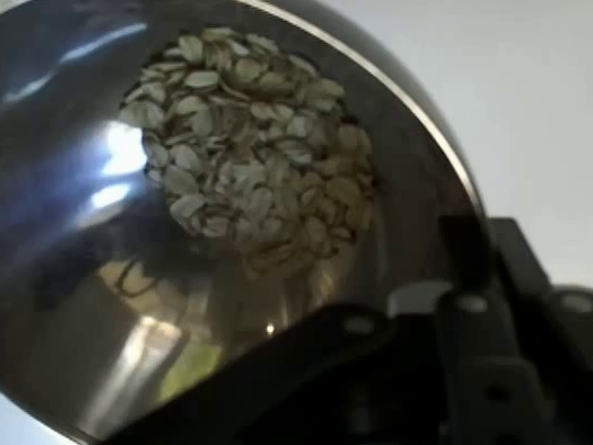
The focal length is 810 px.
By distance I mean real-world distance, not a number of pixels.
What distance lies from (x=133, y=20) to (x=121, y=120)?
2.7cm

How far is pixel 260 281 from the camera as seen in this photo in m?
0.20

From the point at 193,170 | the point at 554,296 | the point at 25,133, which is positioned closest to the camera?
the point at 554,296

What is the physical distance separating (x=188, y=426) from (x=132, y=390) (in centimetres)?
9.9

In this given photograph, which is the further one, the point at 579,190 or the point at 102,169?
the point at 579,190

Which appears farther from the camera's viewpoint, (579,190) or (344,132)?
(579,190)

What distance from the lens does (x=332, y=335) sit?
11.7cm

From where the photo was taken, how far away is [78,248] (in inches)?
7.73

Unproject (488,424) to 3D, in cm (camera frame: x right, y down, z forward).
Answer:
(2.2, 2.3, 9.2)

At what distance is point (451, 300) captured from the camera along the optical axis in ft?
0.42

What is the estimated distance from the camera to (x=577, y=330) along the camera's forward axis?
120mm

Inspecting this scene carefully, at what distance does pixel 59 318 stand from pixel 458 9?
125 millimetres

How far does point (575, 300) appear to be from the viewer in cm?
12.8

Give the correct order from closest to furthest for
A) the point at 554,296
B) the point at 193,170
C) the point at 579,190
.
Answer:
the point at 554,296 → the point at 193,170 → the point at 579,190

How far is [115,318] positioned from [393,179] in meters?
0.07

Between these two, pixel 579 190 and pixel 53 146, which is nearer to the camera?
pixel 53 146

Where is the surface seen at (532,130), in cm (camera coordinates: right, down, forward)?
(6.5, -2.6, 21.9)

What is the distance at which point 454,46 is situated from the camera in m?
0.21

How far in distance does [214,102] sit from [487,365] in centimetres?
10.9

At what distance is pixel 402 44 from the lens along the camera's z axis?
21.6cm

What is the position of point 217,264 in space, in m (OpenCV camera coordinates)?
(-0.020, 0.010, 0.206)

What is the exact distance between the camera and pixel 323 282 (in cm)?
19.7
